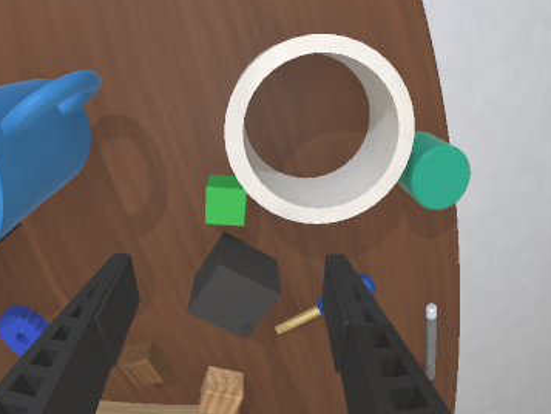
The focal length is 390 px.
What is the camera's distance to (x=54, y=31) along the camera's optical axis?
0.620 feet

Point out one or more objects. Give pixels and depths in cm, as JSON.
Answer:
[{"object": "pen", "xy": [431, 340], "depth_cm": 28.9}, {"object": "block", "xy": [235, 286], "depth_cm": 21.5}, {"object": "cube", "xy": [224, 201], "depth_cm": 21.4}, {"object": "gear", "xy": [19, 325], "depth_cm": 25.4}, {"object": "mug", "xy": [20, 164], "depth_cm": 13.9}, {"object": "cylinder", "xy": [436, 172], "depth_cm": 19.9}]

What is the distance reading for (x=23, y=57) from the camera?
0.632 feet

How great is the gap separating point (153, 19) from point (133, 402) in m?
0.32

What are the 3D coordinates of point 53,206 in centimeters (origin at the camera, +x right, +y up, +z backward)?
(-15.1, -0.2, -23.2)

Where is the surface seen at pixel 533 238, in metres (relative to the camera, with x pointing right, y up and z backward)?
(0.809, -0.113, -1.022)

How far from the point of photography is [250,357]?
11.47 inches

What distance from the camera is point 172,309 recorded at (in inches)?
10.58

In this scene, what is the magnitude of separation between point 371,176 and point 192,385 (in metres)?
0.23

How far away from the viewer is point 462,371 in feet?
4.02

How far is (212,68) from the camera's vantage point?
0.679ft

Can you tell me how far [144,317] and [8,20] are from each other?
0.23 m

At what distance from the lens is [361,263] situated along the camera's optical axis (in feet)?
0.86

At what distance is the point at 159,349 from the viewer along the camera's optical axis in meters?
0.28
